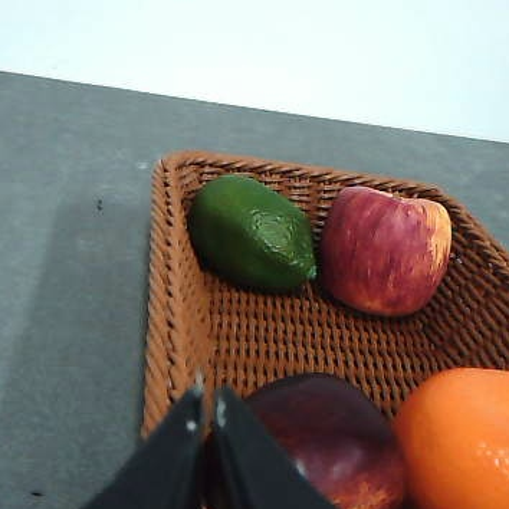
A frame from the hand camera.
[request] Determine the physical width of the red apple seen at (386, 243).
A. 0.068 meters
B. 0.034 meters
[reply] A.
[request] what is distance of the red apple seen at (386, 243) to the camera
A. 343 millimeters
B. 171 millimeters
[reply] A.
